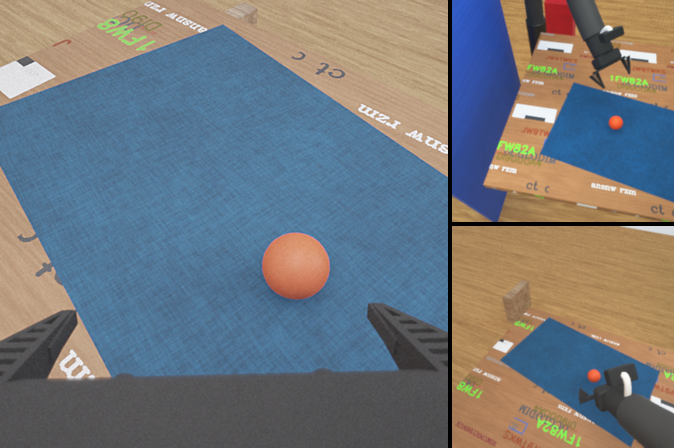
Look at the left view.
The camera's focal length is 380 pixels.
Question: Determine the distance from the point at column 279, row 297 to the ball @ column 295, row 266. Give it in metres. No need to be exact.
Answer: 0.04 metres

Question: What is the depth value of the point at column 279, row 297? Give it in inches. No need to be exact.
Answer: 10 inches

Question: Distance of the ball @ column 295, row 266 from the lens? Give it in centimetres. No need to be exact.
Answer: 23 centimetres

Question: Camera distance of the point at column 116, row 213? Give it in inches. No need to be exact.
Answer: 12 inches

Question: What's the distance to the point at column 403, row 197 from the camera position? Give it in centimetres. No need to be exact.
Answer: 31 centimetres

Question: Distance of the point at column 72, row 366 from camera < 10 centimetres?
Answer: no

